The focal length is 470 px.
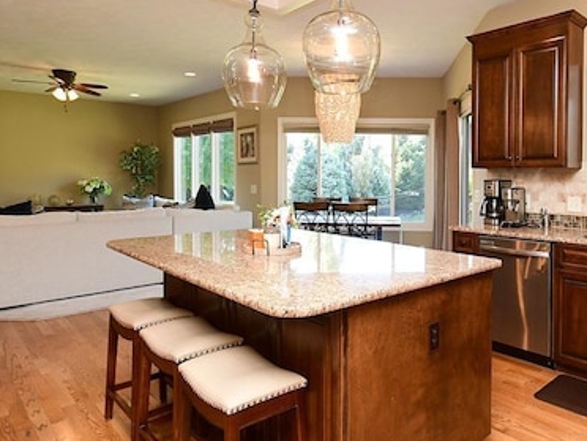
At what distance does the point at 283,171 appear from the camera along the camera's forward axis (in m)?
7.13

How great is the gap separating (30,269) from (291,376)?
4153mm

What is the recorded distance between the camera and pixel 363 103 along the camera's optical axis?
6.75m

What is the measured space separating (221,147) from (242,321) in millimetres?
6515

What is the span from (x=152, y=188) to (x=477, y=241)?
8.05m

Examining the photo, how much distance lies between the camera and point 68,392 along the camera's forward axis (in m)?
3.26

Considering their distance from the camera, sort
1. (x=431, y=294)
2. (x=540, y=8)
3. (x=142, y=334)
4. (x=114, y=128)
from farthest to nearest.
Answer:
(x=114, y=128)
(x=540, y=8)
(x=142, y=334)
(x=431, y=294)

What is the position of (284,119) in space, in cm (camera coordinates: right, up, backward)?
(-10, 152, -702)

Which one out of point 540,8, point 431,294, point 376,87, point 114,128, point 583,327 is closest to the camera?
point 431,294

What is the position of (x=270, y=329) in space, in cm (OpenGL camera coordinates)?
(-8, -46, -211)

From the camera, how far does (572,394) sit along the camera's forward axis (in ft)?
8.94

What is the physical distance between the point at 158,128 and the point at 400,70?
19.2ft

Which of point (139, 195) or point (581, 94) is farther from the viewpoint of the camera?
point (139, 195)

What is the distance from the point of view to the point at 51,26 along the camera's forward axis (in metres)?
4.83

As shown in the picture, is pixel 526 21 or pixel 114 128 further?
pixel 114 128

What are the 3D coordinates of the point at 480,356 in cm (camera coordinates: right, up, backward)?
(89, -64, -216)

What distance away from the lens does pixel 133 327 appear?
2464 mm

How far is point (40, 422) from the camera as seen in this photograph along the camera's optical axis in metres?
2.91

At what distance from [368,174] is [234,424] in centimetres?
579

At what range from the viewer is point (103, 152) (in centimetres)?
965

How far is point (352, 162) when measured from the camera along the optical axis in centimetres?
715

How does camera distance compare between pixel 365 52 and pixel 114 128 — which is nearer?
pixel 365 52

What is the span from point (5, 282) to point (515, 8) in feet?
17.2
